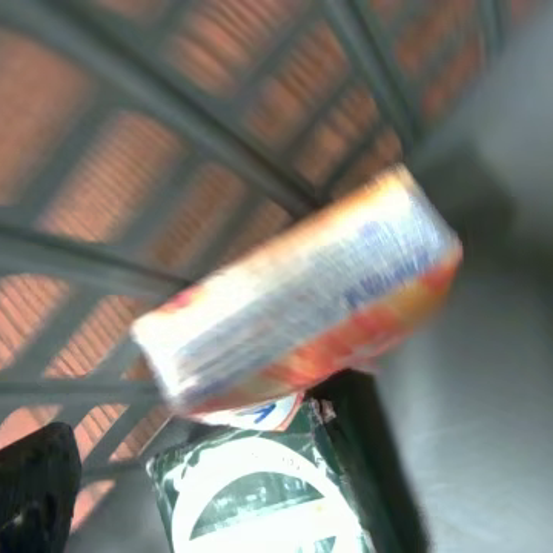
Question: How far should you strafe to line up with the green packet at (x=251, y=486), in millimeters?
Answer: It's 20 millimeters left.

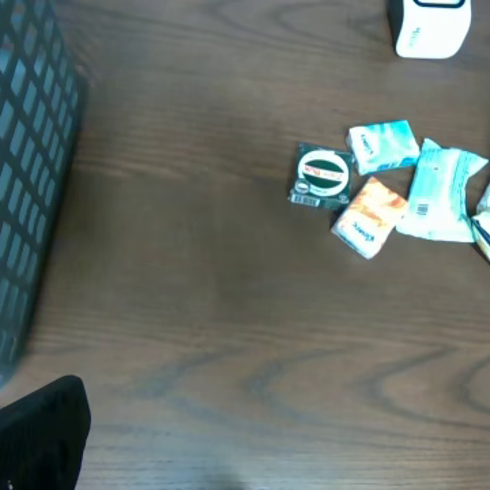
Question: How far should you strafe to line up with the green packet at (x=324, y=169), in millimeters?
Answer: It's 27 millimeters right.

